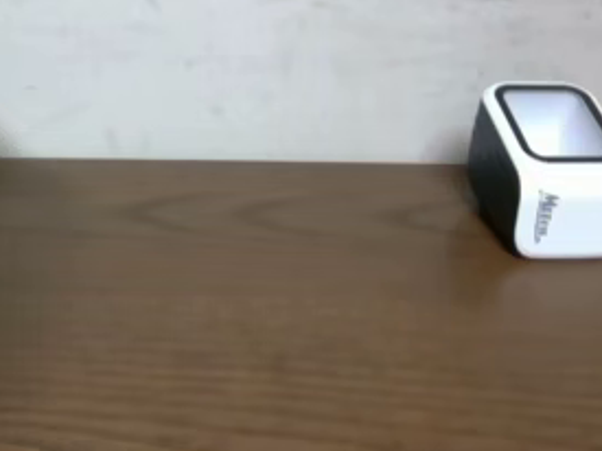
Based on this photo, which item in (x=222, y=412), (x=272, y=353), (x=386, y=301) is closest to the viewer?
(x=222, y=412)

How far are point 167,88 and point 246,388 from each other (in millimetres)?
312

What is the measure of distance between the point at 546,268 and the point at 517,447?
0.185m

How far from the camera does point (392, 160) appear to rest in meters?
0.644

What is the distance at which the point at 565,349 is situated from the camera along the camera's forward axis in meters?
0.420

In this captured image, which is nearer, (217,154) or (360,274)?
(360,274)

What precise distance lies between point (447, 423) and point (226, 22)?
0.361m

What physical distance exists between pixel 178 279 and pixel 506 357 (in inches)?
7.83

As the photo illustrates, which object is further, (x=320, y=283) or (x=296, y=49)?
(x=296, y=49)

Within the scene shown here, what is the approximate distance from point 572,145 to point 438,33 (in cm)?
15.0

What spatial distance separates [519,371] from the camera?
1.309 ft

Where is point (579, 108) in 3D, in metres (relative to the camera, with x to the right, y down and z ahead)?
(0.195, -0.082, 0.542)

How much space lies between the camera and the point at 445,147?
645 millimetres

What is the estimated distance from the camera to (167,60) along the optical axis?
578 millimetres

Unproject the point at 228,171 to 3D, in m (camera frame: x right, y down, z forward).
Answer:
(-0.062, -0.045, 0.601)

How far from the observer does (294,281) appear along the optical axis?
457 mm

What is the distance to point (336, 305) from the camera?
438 mm

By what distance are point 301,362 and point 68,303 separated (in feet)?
0.474

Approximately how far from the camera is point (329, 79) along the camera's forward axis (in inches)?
23.76

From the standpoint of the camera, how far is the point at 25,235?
0.478 metres

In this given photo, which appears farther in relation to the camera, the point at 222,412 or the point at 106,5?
the point at 106,5

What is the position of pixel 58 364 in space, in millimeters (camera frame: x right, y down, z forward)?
(-130, 74, 363)

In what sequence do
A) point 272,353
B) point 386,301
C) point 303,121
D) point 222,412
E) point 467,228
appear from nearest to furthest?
point 222,412, point 272,353, point 386,301, point 467,228, point 303,121
